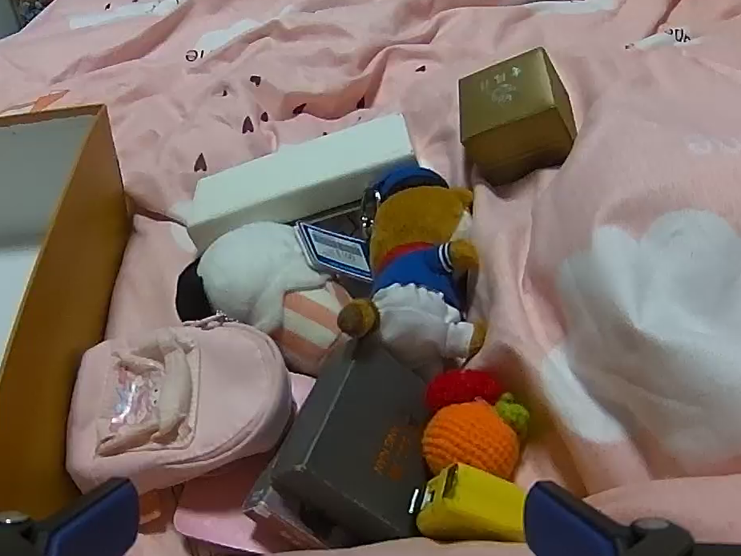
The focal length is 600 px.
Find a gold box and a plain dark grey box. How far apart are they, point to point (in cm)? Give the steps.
Gold box: at (514, 107), depth ≈ 30.2 cm
Plain dark grey box: at (350, 458), depth ≈ 25.5 cm
Offset across the image ≈ 20.0 cm
Depth offset = 30.2 − 25.5 = 4.7 cm
Straight-line distance = √(offset across the image² + depth offset²) = √(20.0² + 4.7²) = 20.5 cm
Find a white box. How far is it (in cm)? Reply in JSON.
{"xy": [328, 172], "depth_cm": 36.9}
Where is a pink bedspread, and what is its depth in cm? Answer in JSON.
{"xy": [728, 310], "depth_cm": 20.4}
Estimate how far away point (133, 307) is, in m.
0.389
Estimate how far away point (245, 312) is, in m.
0.335
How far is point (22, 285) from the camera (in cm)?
42.6
